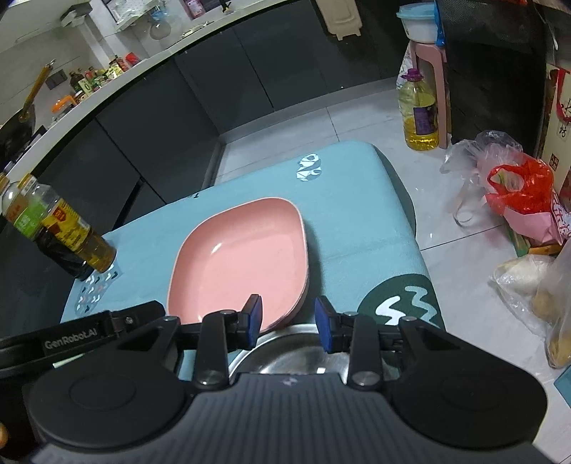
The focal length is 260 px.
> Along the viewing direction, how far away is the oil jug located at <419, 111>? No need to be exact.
Roughly 85 cm
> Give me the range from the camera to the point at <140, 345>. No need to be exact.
Roughly 7 cm
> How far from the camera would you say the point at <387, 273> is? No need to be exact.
Roughly 20 cm
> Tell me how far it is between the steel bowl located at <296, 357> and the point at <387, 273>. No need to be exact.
Roughly 10 cm
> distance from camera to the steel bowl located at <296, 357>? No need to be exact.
Roughly 18 cm
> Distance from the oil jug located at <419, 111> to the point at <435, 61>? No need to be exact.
Roughly 22 cm
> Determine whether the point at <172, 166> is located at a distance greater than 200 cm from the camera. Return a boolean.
False
